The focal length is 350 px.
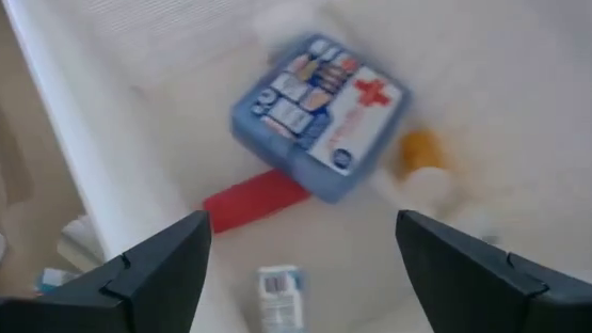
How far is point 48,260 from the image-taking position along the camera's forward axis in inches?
13.38

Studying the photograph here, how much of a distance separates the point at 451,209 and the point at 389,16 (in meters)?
0.214

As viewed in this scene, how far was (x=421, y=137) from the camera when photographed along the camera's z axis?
0.369 metres

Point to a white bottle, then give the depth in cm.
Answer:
[282, 299], 30.0 cm

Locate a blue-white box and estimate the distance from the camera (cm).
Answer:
(321, 114), 33.8 cm

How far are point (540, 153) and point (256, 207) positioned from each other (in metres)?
0.251

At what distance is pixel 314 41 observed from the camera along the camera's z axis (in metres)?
0.384

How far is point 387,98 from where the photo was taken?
14.42 inches

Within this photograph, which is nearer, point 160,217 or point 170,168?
point 160,217

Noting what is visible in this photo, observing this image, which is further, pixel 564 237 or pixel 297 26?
pixel 297 26

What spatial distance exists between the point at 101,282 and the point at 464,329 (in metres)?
0.077

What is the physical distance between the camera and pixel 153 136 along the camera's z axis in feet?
1.197

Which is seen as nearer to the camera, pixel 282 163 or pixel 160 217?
pixel 160 217

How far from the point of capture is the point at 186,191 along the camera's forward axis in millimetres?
362

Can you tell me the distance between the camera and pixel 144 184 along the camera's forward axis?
0.247 m

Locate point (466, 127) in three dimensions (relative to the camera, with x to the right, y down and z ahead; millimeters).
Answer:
(165, -38, 343)

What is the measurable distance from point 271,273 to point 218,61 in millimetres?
251

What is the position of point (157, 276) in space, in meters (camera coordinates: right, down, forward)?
(-0.027, 0.021, 0.066)

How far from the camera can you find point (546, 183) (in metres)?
0.291

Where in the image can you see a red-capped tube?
[251, 197]
